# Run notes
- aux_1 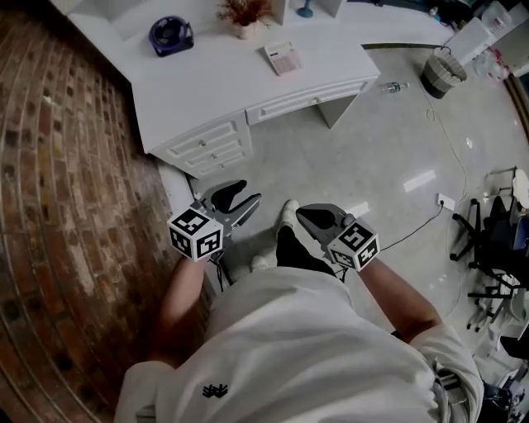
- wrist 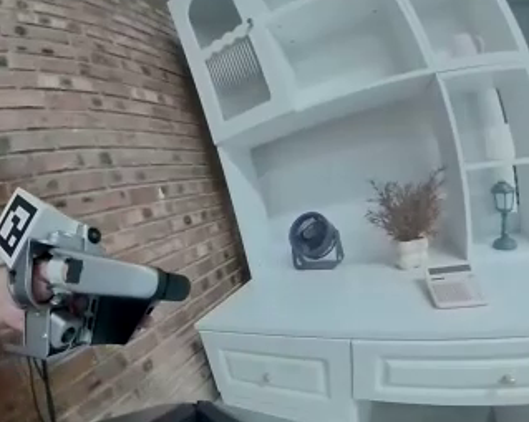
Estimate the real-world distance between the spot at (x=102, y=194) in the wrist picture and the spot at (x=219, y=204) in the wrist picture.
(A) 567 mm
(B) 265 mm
A
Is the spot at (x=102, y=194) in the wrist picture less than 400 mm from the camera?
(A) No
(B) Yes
A
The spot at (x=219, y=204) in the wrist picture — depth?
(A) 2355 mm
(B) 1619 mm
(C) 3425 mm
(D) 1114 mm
D
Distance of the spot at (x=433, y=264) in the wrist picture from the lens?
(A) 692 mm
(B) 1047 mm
A
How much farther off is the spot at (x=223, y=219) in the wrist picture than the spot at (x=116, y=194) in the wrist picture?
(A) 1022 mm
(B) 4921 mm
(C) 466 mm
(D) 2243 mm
C
